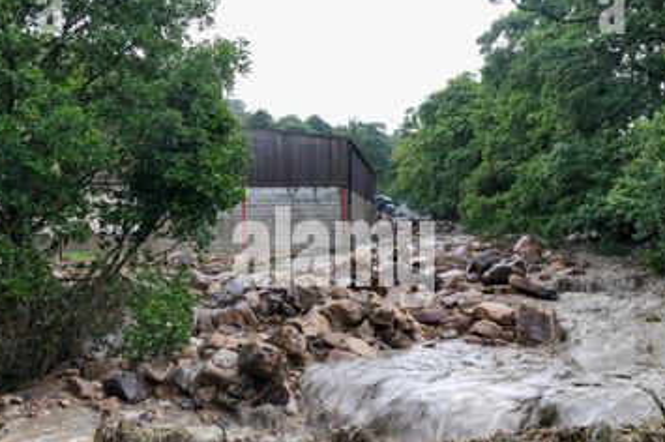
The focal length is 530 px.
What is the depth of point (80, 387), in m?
7.057
